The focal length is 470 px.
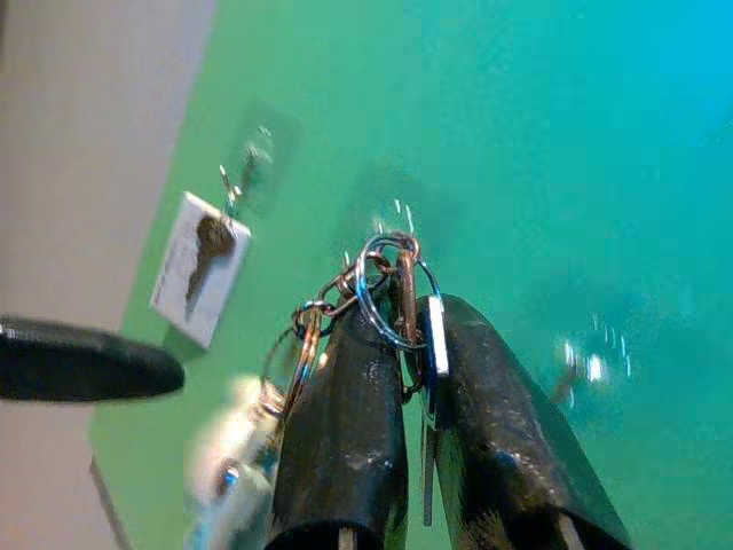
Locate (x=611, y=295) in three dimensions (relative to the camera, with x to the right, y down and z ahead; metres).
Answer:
(0.080, 0.008, 0.151)

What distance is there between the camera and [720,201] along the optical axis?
134 mm

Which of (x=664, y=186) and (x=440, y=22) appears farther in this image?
(x=440, y=22)

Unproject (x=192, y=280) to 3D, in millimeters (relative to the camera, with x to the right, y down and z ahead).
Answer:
(-109, 6, 290)

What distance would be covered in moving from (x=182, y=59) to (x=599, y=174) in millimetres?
285

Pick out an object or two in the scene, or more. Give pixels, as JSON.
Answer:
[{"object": "key ring", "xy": [389, 285]}]

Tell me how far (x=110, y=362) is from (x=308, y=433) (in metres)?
0.11

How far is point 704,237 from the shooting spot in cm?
13.6

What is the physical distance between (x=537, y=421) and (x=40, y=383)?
14.5cm

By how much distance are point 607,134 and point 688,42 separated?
0.105ft

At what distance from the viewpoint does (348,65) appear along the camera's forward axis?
22.3 centimetres

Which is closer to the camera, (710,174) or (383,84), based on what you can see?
(710,174)

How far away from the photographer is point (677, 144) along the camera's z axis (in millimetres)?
140

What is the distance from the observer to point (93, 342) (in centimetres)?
14.4

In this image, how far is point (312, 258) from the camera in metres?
0.24

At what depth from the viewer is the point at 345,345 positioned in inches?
2.96

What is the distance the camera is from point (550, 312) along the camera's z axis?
6.41 inches

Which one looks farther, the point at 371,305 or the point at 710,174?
the point at 710,174
